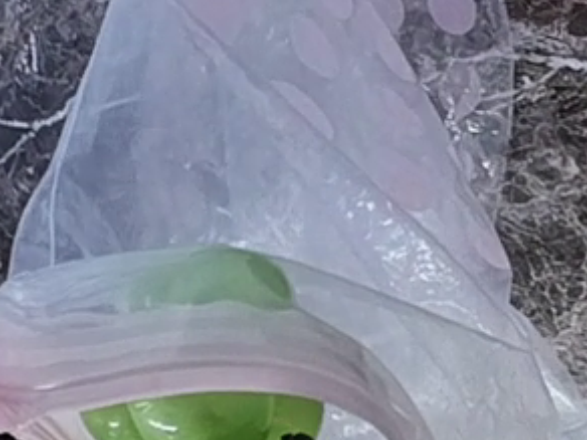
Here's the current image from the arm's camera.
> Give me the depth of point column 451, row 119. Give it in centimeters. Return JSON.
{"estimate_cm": 33.0}
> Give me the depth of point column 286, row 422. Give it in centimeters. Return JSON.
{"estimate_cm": 8.9}
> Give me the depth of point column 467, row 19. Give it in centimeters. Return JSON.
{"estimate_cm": 32.5}
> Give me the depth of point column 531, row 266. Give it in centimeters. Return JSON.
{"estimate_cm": 31.1}
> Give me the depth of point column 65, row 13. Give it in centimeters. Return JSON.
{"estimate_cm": 54.8}
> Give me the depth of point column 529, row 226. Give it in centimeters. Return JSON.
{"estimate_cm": 31.2}
